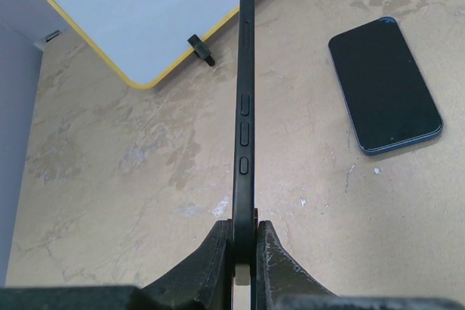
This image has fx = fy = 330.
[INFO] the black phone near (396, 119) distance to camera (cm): 28.4
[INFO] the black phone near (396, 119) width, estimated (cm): 7.0
